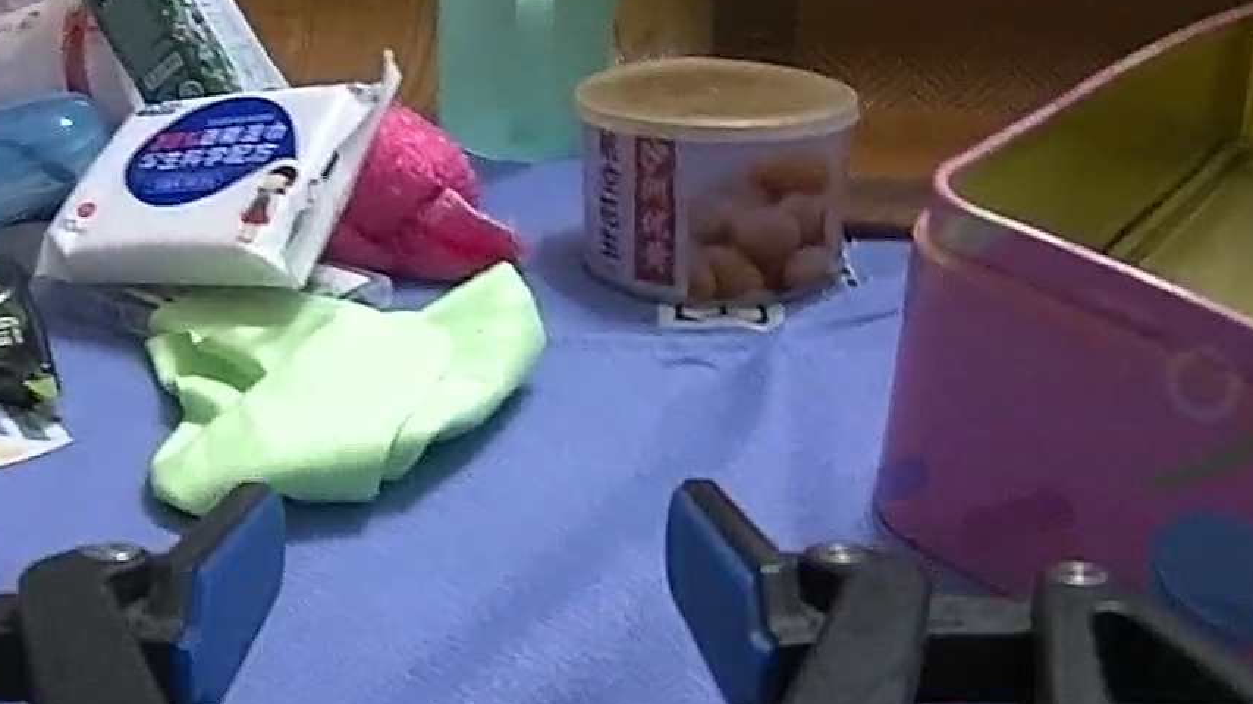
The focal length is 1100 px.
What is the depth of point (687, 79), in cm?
33.7
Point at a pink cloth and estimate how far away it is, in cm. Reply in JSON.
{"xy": [411, 220], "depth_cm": 32.2}
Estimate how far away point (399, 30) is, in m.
0.56
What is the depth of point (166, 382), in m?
0.27
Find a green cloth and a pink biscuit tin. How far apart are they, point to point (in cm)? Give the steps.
Green cloth: pixel (322, 399), depth ~ 23.2 cm
Pink biscuit tin: pixel (1104, 392), depth ~ 15.2 cm
Gap across the image ~ 13.2 cm
Depth gap = 23.2 - 15.2 = 8.0 cm
Total distance = sqrt(gap across the image**2 + depth gap**2) = sqrt(13.2**2 + 8.0**2) = 15.4 cm
